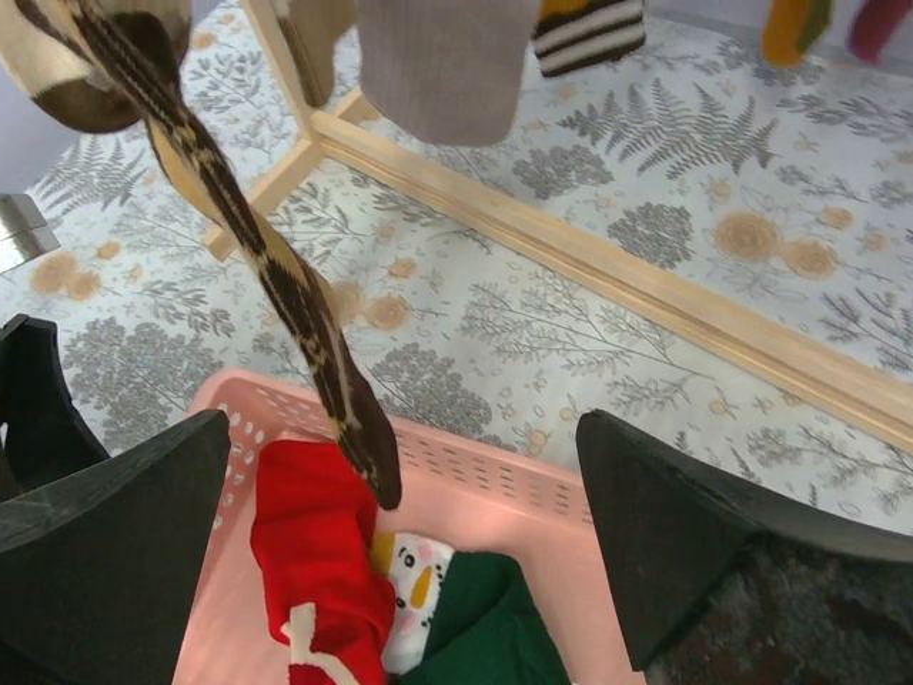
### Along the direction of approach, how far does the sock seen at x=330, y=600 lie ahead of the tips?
0.9 inches

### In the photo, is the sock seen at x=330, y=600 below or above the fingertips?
below

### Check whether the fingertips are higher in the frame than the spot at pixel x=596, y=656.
yes

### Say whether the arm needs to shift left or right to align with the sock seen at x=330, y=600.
left

